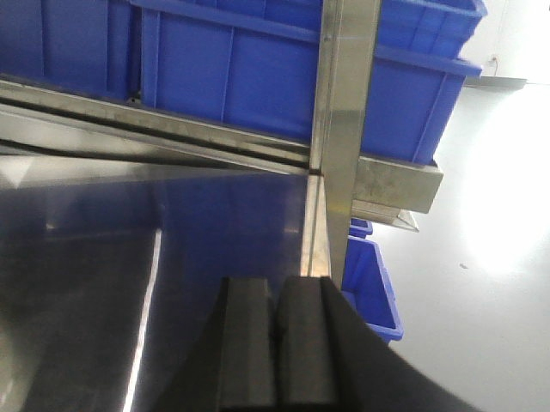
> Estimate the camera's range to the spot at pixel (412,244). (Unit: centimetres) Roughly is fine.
Looks like 202 cm.
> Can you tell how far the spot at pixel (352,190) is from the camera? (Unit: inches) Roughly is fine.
Close to 23 in.
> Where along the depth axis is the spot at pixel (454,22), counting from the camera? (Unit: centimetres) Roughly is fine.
Maybe 51 cm.
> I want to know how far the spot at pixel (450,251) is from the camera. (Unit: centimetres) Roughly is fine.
The camera is 200 cm from the spot at pixel (450,251).
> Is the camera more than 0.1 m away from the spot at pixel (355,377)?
No
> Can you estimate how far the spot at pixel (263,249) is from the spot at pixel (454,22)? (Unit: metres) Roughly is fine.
Around 0.36 m.
